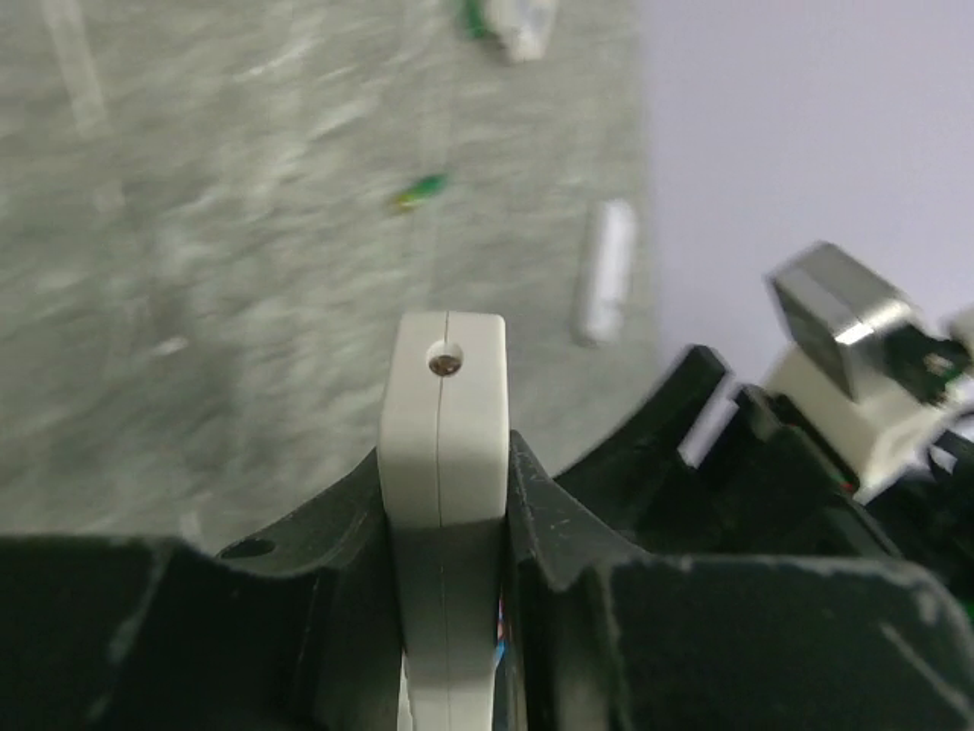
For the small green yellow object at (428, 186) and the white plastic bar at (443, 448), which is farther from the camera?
The farther one is the small green yellow object.
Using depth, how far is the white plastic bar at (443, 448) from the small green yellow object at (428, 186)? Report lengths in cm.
About 28.2 cm.
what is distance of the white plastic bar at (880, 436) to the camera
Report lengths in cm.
About 19.1 cm.
